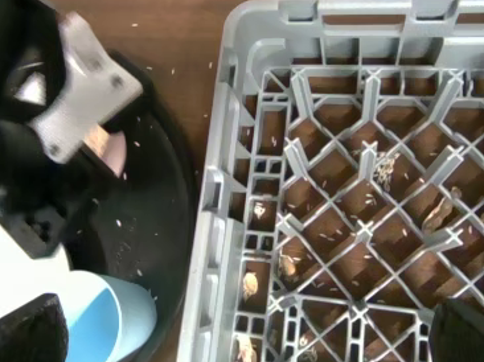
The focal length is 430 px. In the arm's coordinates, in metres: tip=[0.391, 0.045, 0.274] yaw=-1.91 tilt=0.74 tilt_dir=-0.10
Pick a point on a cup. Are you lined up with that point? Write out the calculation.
Cup: pixel (109, 320)
Where the gripper would land if lowered straight down: (314, 296)
Gap right in the picture ≈ -0.158 m
Gap up in the picture ≈ -0.019 m
Picture right, in the arm's axes = (cos(yaw), sin(yaw)) = (cos(-1.91), sin(-1.91)) = (-0.333, -0.943)
Picture up, in the arm's axes = (-sin(yaw), cos(yaw)) = (0.943, -0.333)
Move = gap right × picture right + gap up × picture up = -0.158 × (-0.333, -0.943) + (-0.019) × (0.943, -0.333) = (0.035, 0.155) m
Goal = tip + move = (0.391, 0.045) + (0.035, 0.155) = (0.426, 0.200) m
Length of the move = √(0.035² + 0.155²) = 0.159 m
Lined up (within 0.02 m)? 0.159 ≥ 0.02, so no
